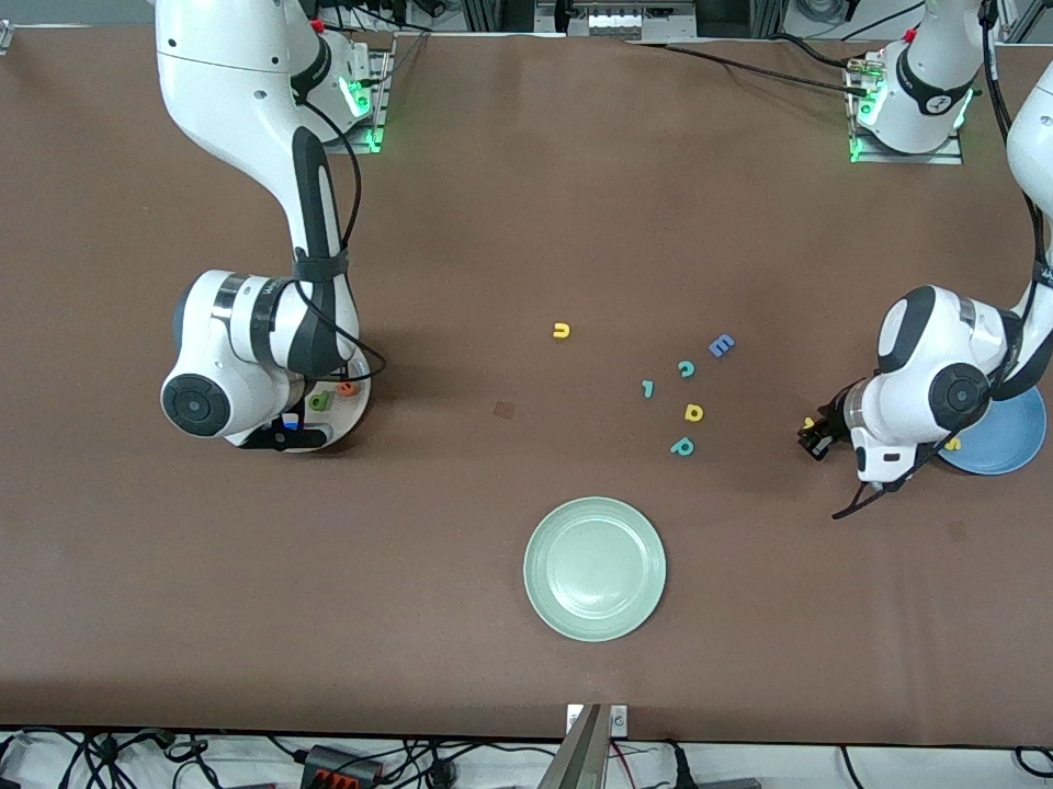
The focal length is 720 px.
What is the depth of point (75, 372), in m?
1.13
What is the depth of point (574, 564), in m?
1.03
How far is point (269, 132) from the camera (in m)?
0.68
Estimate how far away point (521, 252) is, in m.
1.20
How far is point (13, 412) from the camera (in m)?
1.11
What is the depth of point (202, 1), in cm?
61.6
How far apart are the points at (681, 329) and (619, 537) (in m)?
0.35
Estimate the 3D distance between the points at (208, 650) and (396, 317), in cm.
55.2
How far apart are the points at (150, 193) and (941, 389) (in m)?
1.28
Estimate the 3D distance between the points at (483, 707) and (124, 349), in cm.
79.9
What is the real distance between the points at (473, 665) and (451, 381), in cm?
42.3
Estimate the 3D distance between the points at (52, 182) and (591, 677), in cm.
123.4
